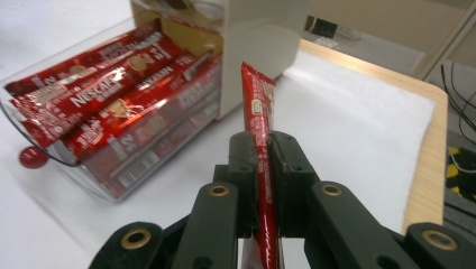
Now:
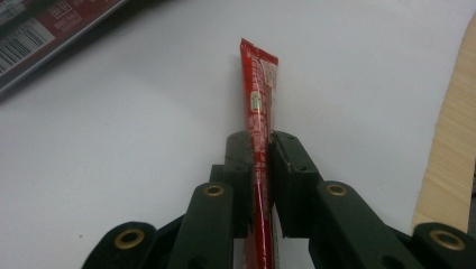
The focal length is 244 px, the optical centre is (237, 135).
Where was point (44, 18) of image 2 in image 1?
[157, 150]
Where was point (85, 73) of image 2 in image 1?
[170, 177]
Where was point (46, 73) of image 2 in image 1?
[147, 178]
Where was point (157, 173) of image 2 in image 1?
hidden
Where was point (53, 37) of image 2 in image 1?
[158, 159]
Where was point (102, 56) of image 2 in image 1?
[179, 165]
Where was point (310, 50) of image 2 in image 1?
[313, 157]
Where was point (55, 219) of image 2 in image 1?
out of view
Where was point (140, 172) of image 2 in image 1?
hidden
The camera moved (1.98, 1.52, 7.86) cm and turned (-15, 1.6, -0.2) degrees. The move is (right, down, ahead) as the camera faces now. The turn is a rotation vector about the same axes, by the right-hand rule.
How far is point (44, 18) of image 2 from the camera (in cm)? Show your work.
Same point in image 1: (157, 150)
Lens distortion: small
Corrected for the turn = (157, 150) rotated by (15, -1.6, 0.2) degrees = (148, 85)
Parallax in x = 148 - 44 = 104 px
Pixels from centre = 148 - 237 = -89 px
Depth = (focal length · move right - pixels from centre · move ahead) / parallax = (244 · 1.98 - (-89) · 7.86) / 104 = (483.12 - (-699.54)) / 104 = 1182.66 / 104 = 11.4 cm
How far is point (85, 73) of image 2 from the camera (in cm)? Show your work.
Same point in image 1: (170, 177)
Lens distortion: small
Corrected for the turn = (170, 177) rotated by (15, -1.6, 0.2) degrees = (163, 112)
Parallax in x = 163 - 85 = 78 px
Pixels from centre = 163 - 237 = -74 px
Depth = (focal length · move right - pixels from centre · move ahead) / parallax = (244 · 1.98 - (-74) · 7.86) / 78 = (483.12 - (-581.64)) / 78 = 1064.76 / 78 = 13.7 cm
